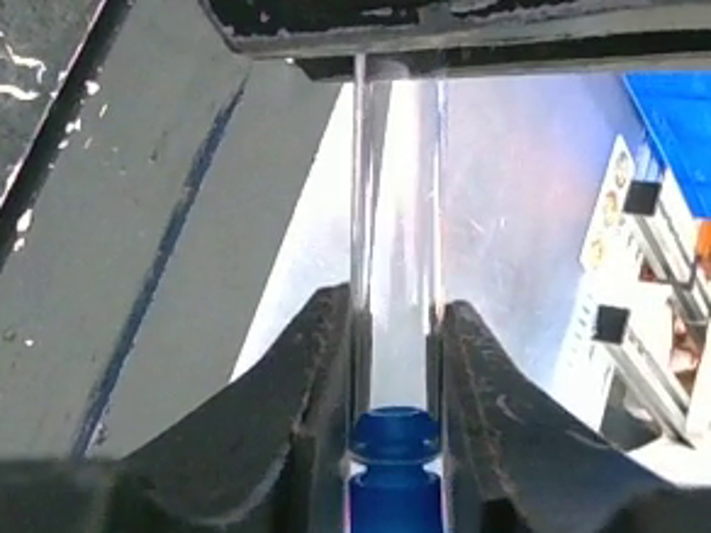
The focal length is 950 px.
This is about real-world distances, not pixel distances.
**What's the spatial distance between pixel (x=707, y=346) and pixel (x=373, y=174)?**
91.5 centimetres

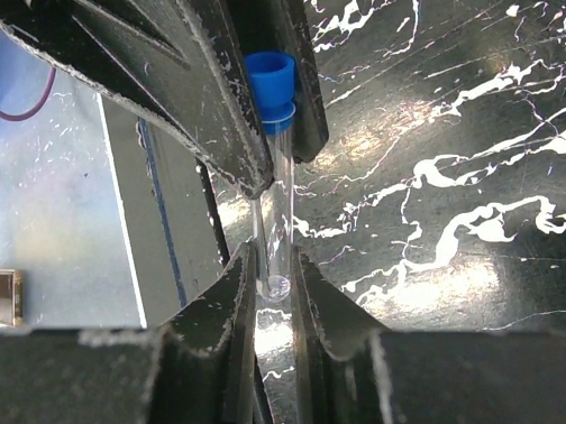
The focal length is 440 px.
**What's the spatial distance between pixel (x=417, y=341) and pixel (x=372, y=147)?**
27.0 centimetres

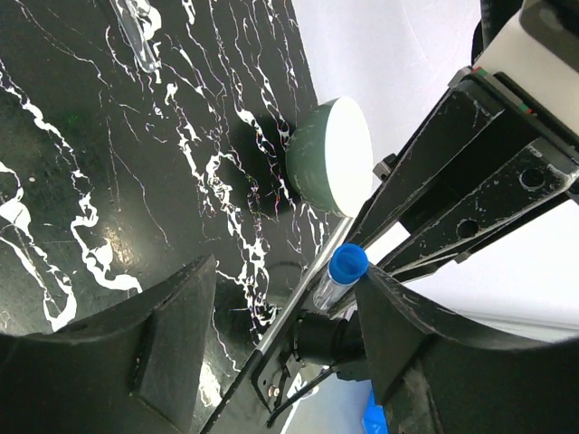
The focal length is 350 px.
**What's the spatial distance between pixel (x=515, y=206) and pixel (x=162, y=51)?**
29.0 centimetres

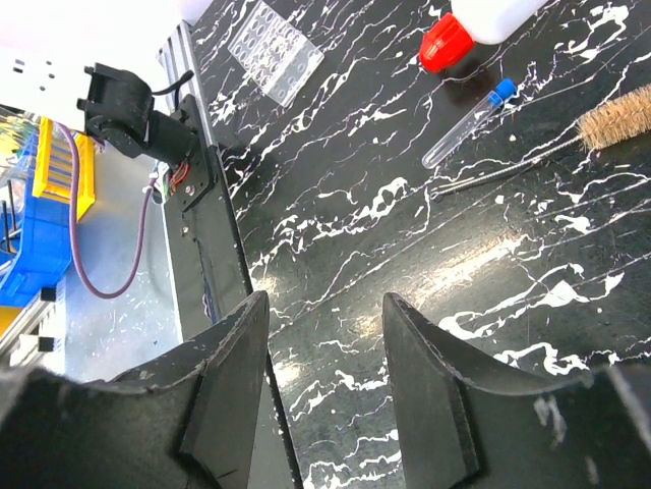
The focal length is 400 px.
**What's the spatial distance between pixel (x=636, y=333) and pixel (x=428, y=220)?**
15.5 centimetres

